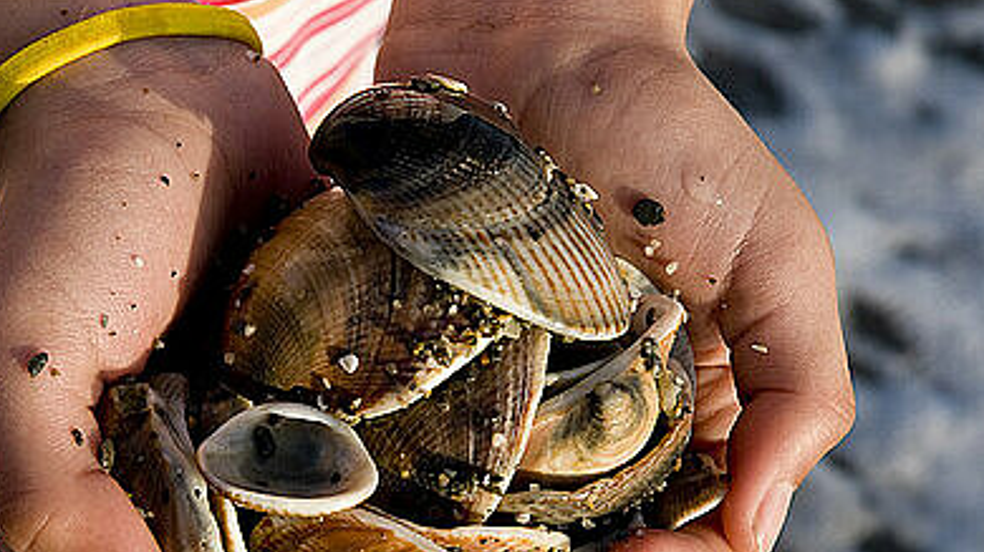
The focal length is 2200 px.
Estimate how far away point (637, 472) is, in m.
0.422
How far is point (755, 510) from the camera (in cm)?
42.5
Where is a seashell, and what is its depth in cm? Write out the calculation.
Location: (475, 205)
Opposite edges: (339, 104), (626, 318)
Size in pixels = √((626 - 339)² + (318 - 104)²) = 358 px
Physical size ≈ 6.6 cm
Distance = focal length × physical size / size in pixels = 2200 × 6.6 / 358 = 40.6 cm
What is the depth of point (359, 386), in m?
0.404
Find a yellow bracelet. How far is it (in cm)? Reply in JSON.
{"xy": [87, 46], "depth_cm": 38.9}
